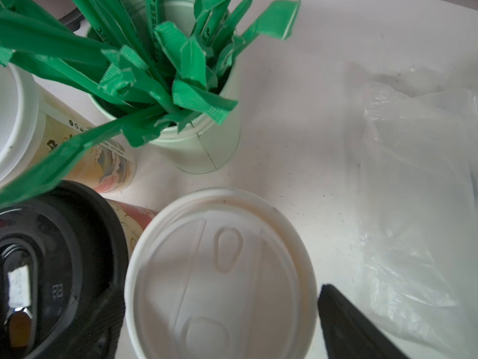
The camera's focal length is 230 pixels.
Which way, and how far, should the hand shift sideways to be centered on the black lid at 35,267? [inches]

left: 3.3 in

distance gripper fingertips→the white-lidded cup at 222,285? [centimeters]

0.4 cm

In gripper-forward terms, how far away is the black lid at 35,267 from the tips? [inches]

0.4 in

